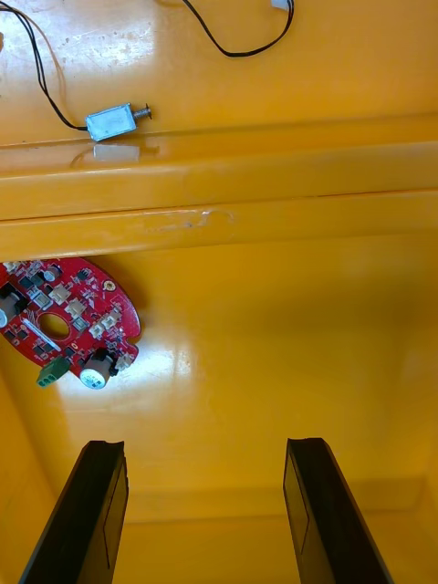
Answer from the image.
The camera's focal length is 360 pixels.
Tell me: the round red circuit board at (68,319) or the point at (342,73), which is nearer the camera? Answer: The point at (342,73)
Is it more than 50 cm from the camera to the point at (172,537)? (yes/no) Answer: No
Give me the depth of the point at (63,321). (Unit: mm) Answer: 209 mm
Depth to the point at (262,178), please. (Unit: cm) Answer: 11.6 cm
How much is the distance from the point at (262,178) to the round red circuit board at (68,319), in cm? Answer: 14.2 cm
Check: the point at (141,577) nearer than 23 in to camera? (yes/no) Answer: Yes
